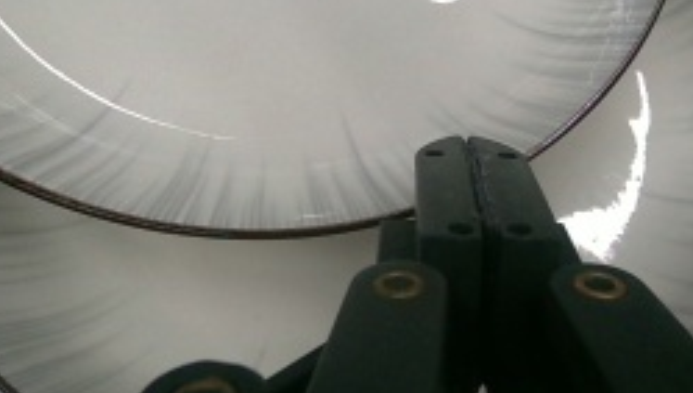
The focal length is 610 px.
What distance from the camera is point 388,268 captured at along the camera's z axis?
76 mm

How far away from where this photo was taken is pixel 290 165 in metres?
0.137

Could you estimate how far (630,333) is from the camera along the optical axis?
0.060 meters

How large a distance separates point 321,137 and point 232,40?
3.8cm

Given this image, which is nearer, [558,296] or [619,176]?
[558,296]

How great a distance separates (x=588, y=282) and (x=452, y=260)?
17 mm

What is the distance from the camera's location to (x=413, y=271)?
7.4 centimetres

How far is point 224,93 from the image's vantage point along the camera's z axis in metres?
0.149

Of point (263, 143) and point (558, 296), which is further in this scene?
point (263, 143)

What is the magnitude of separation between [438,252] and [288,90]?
0.083 m

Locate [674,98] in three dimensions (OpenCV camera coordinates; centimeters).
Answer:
(7.7, -2.3, 13.3)

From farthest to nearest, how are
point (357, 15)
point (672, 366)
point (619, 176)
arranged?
point (357, 15) → point (619, 176) → point (672, 366)

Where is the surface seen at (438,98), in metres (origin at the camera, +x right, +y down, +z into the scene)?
(0.023, -0.024, 0.146)

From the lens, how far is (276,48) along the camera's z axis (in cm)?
15.5

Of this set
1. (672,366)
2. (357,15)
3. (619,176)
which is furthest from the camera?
(357,15)

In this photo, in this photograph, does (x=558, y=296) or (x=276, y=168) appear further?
(x=276, y=168)

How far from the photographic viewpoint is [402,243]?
88 millimetres

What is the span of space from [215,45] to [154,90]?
0.063 ft

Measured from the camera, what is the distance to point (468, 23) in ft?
0.515

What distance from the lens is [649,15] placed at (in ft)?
0.441

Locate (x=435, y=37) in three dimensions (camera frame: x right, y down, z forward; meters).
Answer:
(0.024, -0.042, 0.157)

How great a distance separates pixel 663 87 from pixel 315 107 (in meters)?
0.083
